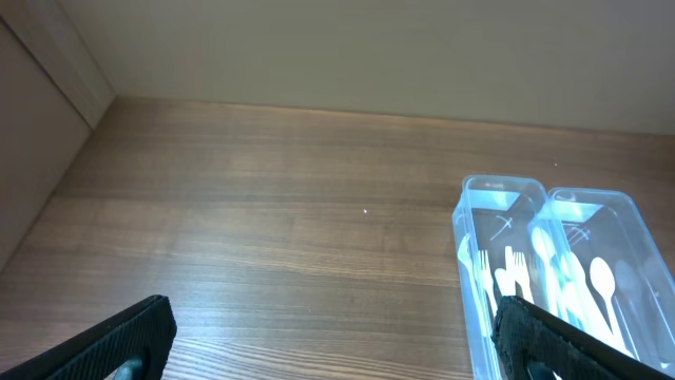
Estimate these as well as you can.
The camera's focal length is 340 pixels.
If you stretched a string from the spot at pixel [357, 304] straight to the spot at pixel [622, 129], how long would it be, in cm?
Just about 70.9 cm.
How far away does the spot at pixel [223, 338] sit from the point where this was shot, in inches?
About 20.0 in.
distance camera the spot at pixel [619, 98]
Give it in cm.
Its depth is about 67.9 cm.
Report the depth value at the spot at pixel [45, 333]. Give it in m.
Roughly 0.513 m from the viewpoint.
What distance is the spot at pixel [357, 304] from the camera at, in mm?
Depth: 538 mm.
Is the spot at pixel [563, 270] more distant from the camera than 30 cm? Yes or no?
Yes
